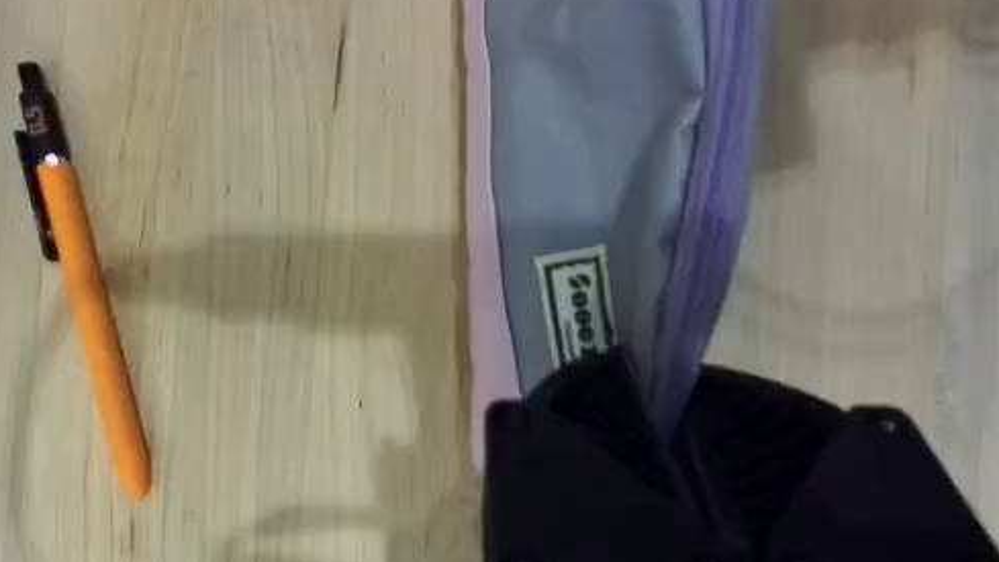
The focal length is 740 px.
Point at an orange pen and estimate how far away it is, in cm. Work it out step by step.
Location: (39, 144)
Endpoints: (20, 66), (136, 499)
Span in pixels = √((136 - 20)² + (499 - 66)²) = 448 px
Real span ≈ 14.6 cm
Depth = focal length · real span / span in pixels = 740 · 14.6 / 448 = 24.1 cm
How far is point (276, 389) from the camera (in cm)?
25.4
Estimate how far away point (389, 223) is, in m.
0.259
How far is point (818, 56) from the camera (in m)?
0.276
